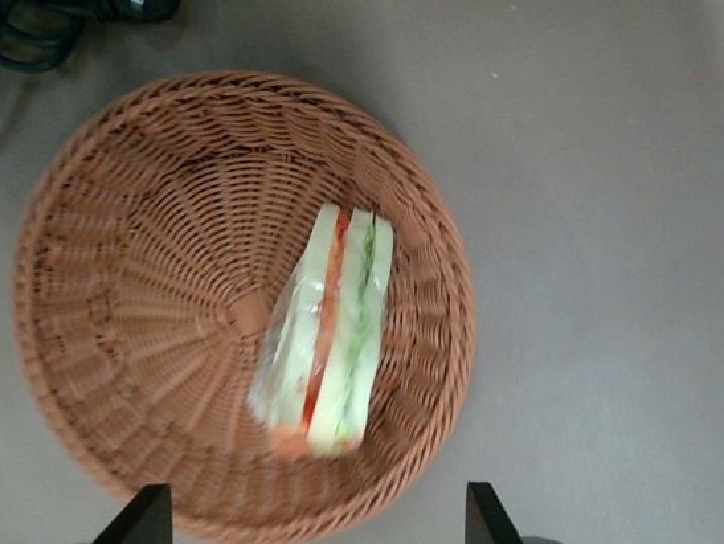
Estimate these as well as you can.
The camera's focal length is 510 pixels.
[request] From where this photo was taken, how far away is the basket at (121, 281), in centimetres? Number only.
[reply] 34.6
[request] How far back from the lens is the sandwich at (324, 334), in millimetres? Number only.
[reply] 285
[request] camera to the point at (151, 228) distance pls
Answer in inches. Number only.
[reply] 13.4
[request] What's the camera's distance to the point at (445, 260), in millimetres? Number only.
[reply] 290
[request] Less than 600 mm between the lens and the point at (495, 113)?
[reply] yes
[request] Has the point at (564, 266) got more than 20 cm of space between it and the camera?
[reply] yes
